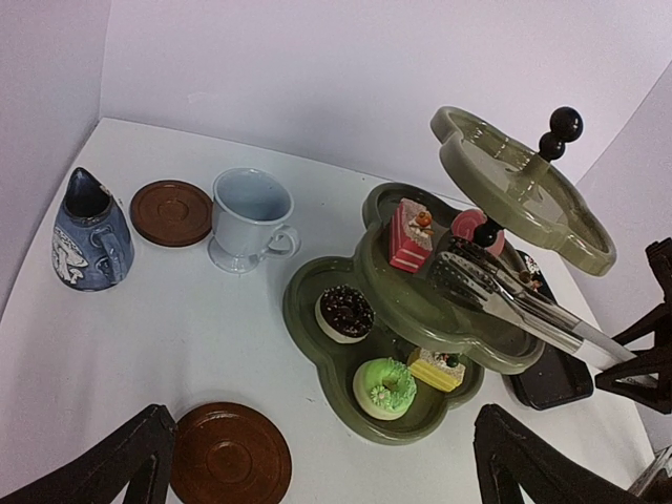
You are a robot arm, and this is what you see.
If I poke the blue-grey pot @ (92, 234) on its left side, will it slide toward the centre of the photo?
yes
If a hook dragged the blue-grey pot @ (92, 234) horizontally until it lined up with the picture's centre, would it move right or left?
right
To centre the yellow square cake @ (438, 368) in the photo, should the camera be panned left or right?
right
